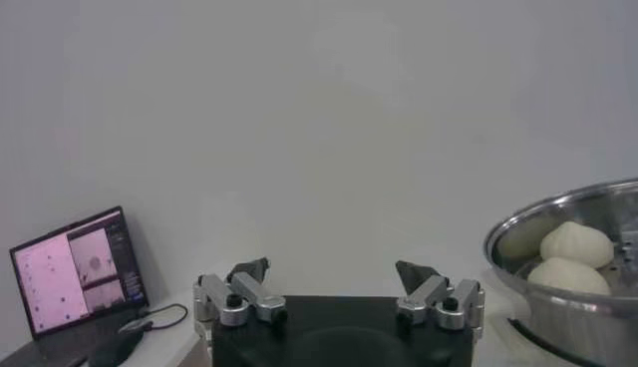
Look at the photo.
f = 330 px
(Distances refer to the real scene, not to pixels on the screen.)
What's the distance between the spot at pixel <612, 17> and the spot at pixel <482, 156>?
around 316 millimetres

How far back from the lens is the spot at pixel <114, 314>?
around 795 millimetres

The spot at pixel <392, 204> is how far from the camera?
around 709 millimetres

